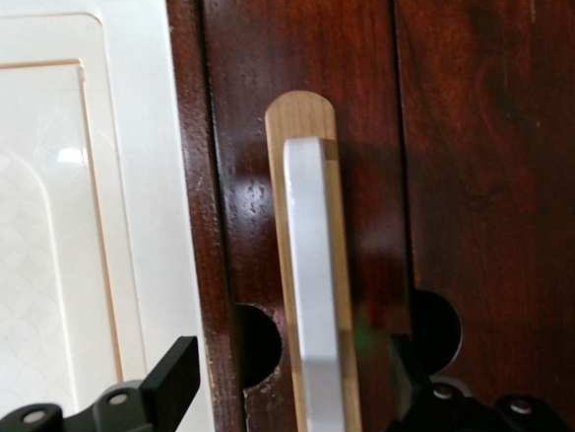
### How far are you from the pale strip near 300,120? Measure from the fingertips.
0.088 m

### Compute the x-y correction (end-effector frame, no approach) needed to point the gripper at the white bar near 315,288.
Right: 0.011 m; up: 0.026 m

